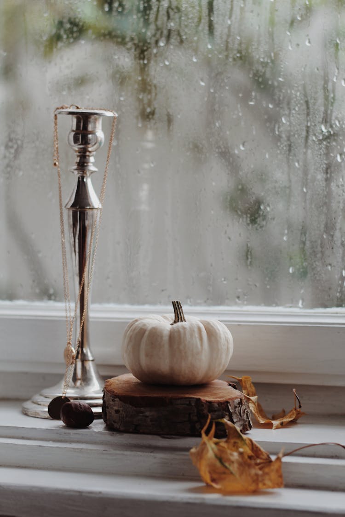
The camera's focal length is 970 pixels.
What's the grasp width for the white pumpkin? 8.8 cm.
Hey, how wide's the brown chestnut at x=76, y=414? 2.8 cm.
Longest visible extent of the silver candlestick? 25.0 cm.
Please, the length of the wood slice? 11.4 cm.
